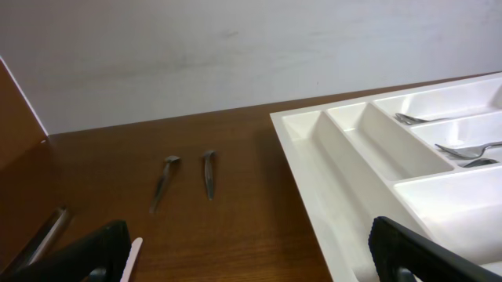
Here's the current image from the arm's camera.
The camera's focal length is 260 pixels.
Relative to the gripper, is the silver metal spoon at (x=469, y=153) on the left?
Nope

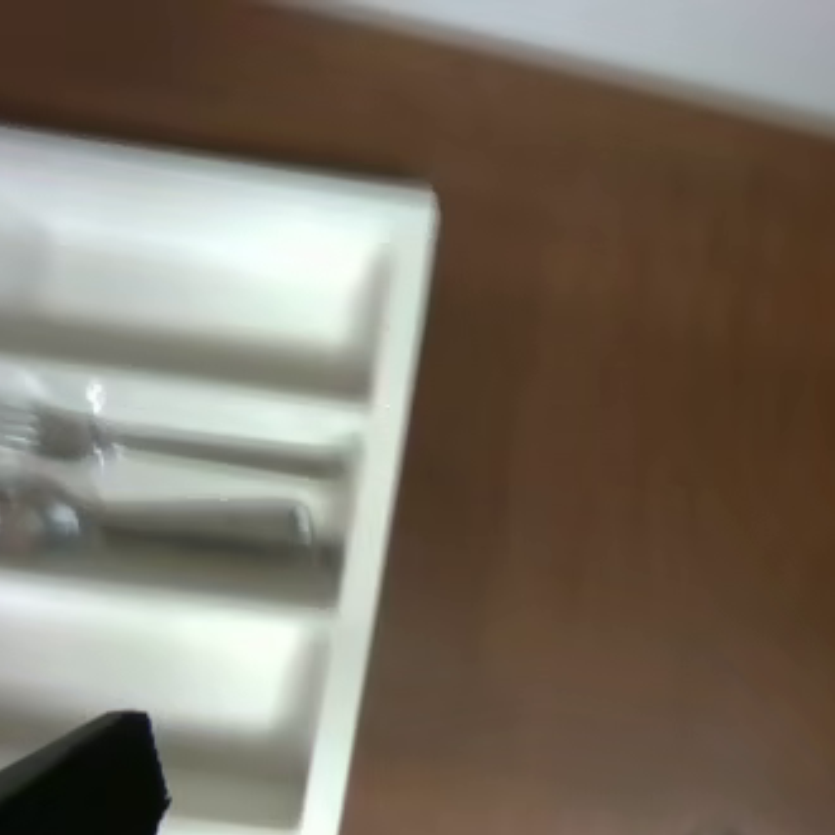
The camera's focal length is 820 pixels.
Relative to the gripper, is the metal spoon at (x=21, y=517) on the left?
Yep

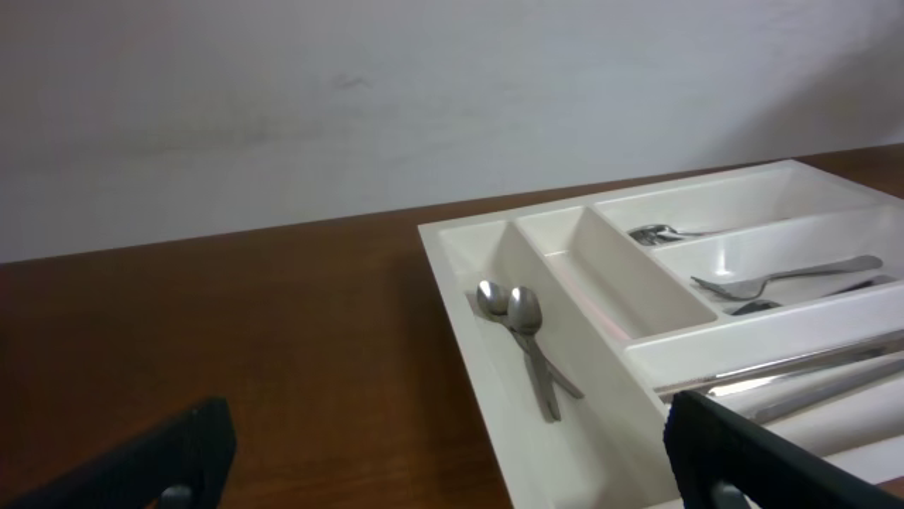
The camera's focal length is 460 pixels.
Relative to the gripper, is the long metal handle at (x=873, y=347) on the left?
Nope

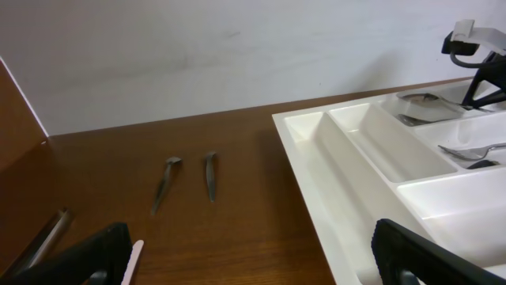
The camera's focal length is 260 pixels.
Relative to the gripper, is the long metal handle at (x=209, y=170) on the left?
Yep

